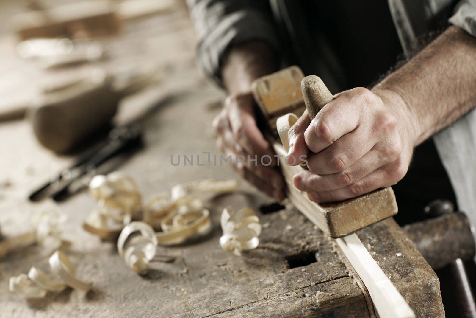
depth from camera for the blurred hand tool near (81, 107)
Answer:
about 0.786 m
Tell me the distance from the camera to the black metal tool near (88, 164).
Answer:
about 0.714 m
